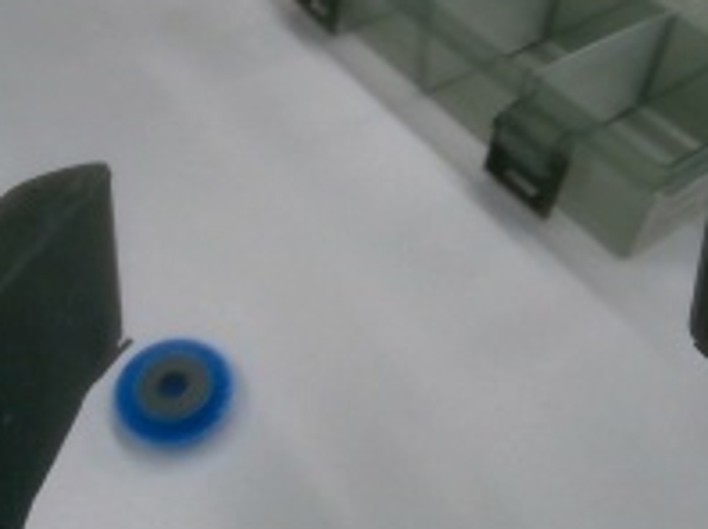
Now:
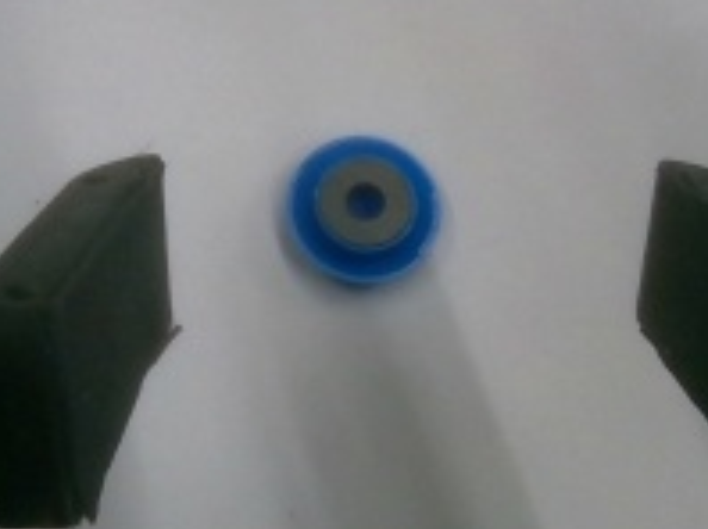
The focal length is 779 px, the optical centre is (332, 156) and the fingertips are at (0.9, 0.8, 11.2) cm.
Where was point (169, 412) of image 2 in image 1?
out of view
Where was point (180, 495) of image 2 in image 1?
out of view
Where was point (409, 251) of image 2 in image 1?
[209, 415]
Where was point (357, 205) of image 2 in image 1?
[166, 387]
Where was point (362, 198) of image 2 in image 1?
[171, 383]
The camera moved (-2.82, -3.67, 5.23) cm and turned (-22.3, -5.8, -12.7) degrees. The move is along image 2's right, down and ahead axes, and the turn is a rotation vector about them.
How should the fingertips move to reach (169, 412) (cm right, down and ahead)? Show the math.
Same point in image 1: out of view, so can't triangulate
Depth by eye ≈ 13.7 cm
Right of the camera = (x − centre x) × depth ÷ focal length = (169 − 332) × 13.7 ÷ 779 = -2.9 cm
Down from the camera = (y − centre y) × depth ÷ focal length = (412 − 156) × 13.7 ÷ 779 = 4.5 cm
Offset = (right, down, depth) − fingertips = (-2.9, 4.5, 13.7) − (0.9, 0.8, 11.2) = (-3.8, 3.7, 2.5) cm
Between the fingers? no
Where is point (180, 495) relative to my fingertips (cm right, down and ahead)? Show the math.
Same point in image 1: out of view, so can't triangulate
Depth by eye ≈ 13.2 cm
Right of the camera = (x − centre x) × depth ÷ focal length = (180 − 332) × 13.2 ÷ 779 = -2.6 cm
Down from the camera = (y − centre y) × depth ÷ focal length = (495 − 156) × 13.2 ÷ 779 = 5.7 cm
Offset = (right, down, depth) − fingertips = (-2.6, 5.7, 13.2) − (0.9, 0.8, 11.2) = (-3.5, 4.9, 2.0) cm
Between the fingers? no
